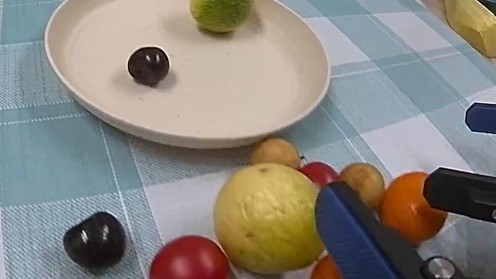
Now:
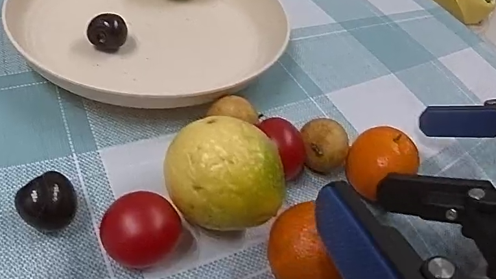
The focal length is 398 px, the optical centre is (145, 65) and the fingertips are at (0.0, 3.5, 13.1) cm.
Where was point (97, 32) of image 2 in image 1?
[139, 66]
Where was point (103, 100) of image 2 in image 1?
[147, 138]
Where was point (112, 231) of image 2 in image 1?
[162, 273]
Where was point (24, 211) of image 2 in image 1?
[72, 250]
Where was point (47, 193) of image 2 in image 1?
[96, 234]
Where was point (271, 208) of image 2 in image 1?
[316, 254]
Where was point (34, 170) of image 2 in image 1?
[79, 207]
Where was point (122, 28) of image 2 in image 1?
[164, 63]
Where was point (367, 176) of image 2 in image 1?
[400, 220]
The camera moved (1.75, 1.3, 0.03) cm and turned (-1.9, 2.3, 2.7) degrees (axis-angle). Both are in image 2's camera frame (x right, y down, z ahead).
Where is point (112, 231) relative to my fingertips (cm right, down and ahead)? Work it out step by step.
Match in image 1: (162, 273)
Lens distortion: too large to triangulate
Depth by eye ≈ 13.8 cm
Right of the camera ≈ -1.2 cm
Down from the camera ≈ 6.1 cm
From the fingertips = (right, down, depth) − fingertips = (-1.2, 6.1, 13.8) − (0.0, 3.5, 13.1) = (-1.2, 2.6, 0.7) cm
Between the fingers? no
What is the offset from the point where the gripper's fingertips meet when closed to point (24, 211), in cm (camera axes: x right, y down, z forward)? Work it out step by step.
Match in image 1: (72, 250)
Lens distortion: too large to triangulate
Depth by eye ≈ 14.8 cm
Right of the camera ≈ -4.9 cm
Down from the camera ≈ 5.9 cm
From the fingertips = (right, down, depth) − fingertips = (-4.9, 5.9, 14.8) − (0.0, 3.5, 13.1) = (-4.9, 2.4, 1.7) cm
Between the fingers? no
